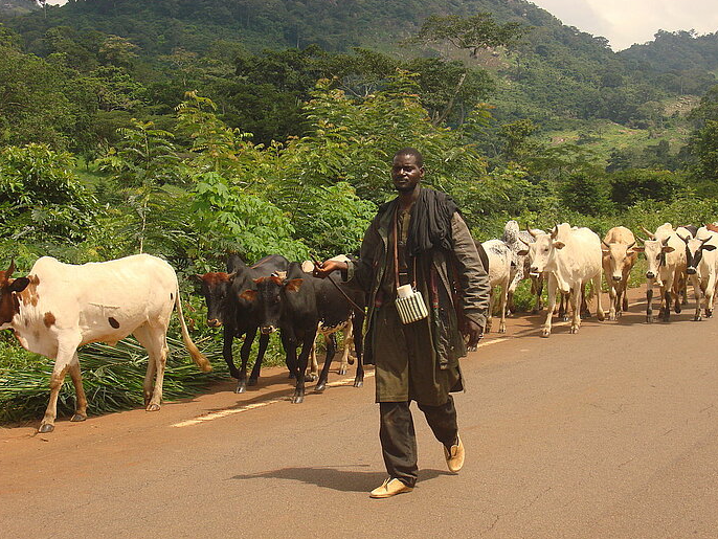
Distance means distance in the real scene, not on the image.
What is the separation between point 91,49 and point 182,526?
76.7 metres

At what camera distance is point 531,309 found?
15907 mm

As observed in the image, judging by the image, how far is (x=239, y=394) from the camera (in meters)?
8.74

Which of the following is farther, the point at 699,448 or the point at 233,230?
the point at 233,230

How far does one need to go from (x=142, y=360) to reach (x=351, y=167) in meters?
7.65

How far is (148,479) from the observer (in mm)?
5504

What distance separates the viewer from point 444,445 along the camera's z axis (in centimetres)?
530

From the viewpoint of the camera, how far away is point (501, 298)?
1374 cm

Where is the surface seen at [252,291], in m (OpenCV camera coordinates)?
(-1.17, 0.24, 8.57)

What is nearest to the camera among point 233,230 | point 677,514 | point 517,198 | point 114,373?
point 677,514

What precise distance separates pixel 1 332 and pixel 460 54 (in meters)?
63.1

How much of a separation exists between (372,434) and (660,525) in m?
2.74

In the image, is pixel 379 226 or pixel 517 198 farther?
pixel 517 198

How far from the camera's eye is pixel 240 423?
727cm

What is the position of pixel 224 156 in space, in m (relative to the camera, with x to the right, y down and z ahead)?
(-2.15, -1.81, 12.48)

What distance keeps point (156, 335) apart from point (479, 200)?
35.3ft

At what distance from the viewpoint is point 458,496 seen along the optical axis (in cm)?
492

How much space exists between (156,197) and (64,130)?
37325 millimetres

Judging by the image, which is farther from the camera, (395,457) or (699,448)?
(699,448)

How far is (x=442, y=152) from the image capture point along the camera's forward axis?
16.6 metres

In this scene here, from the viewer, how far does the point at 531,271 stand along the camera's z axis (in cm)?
1301

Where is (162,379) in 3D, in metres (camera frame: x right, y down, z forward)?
(-2.10, 1.18, 8.36)

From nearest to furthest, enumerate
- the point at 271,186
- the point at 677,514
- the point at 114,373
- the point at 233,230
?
the point at 677,514, the point at 114,373, the point at 233,230, the point at 271,186
